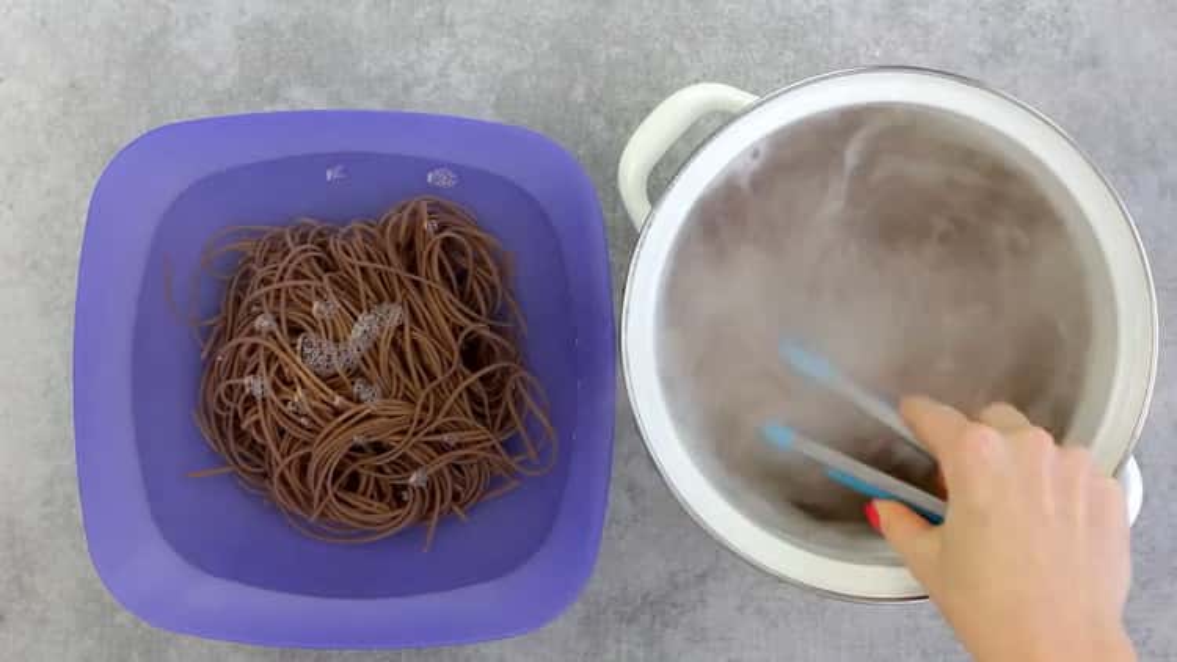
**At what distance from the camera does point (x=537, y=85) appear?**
The estimated depth of point (x=537, y=85) from the camera is 78.3 centimeters.

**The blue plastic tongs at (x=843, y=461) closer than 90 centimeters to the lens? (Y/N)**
Y

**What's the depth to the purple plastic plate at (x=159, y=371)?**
Seen from the camera, the purple plastic plate at (x=159, y=371) lies at a depth of 73.9 centimeters.

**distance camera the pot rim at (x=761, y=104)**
The camera sees the pot rim at (x=761, y=104) at a depth of 53.5 centimeters.

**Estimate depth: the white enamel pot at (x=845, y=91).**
Along the camera's viewing axis, the white enamel pot at (x=845, y=91) is 53.7 centimeters out.

